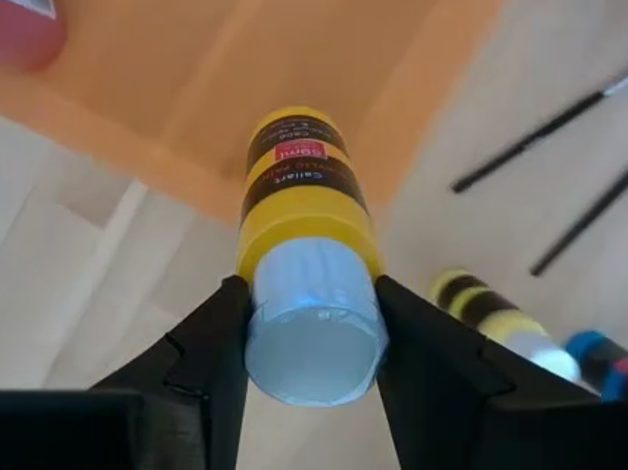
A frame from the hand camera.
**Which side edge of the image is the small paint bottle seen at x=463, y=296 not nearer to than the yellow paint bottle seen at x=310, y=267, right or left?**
left

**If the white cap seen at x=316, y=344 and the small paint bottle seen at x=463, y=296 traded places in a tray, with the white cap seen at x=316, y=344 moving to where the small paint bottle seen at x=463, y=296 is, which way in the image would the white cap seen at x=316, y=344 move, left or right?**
right

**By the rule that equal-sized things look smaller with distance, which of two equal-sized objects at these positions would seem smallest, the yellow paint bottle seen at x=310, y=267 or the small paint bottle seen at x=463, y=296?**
the small paint bottle

